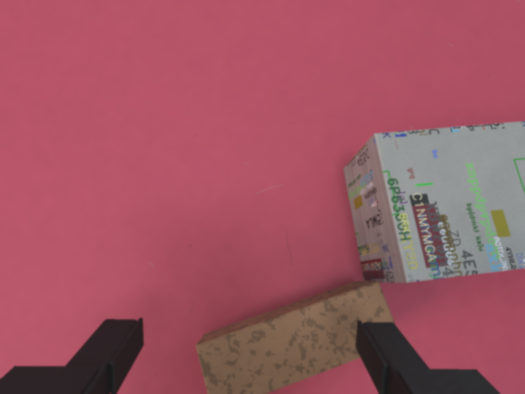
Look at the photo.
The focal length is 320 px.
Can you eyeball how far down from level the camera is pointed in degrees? 75 degrees
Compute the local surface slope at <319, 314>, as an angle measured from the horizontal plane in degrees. 0 degrees
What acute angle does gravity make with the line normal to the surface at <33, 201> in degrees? 0 degrees
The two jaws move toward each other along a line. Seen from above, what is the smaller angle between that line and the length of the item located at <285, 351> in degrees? 19 degrees
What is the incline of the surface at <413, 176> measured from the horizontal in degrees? 0 degrees
